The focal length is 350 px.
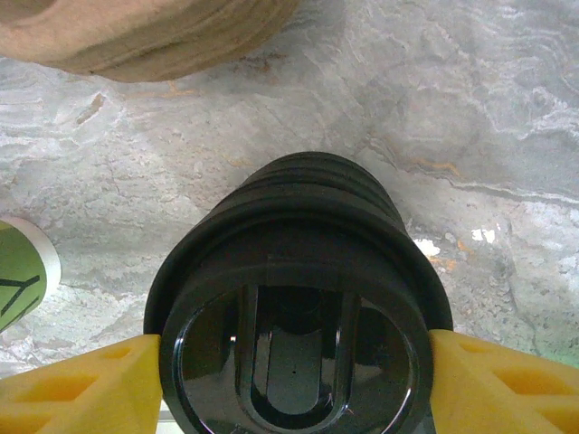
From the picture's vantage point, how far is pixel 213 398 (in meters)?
0.09

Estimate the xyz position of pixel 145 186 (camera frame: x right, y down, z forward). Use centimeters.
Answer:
(-8.4, -1.8, 20.4)

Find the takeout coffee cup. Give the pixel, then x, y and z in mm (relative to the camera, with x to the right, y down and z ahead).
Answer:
(16, 271), at (-159, 31, 202)

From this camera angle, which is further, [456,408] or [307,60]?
[307,60]

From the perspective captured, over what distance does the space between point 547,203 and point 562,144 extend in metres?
0.03

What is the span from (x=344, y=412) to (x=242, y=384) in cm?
2.8

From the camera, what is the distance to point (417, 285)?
95mm

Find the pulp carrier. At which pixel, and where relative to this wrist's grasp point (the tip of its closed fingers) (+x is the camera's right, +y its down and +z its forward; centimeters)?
(136,36), offset (-4.1, -8.2, -0.4)

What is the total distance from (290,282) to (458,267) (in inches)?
5.22

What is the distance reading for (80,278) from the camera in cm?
23.4

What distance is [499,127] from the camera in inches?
6.16

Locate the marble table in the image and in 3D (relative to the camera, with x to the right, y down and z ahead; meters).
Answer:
[507,136], at (0.097, -0.036, 0.157)

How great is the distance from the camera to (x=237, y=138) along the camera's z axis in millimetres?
184

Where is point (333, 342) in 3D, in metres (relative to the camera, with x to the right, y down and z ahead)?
(0.010, 0.031, 0.087)

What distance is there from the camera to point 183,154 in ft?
0.63

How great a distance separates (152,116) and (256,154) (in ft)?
0.20

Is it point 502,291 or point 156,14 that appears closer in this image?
point 156,14

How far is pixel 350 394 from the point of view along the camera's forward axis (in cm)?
9.1

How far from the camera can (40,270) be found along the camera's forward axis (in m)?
0.22

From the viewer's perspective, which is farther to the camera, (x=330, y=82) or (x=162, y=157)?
(x=162, y=157)
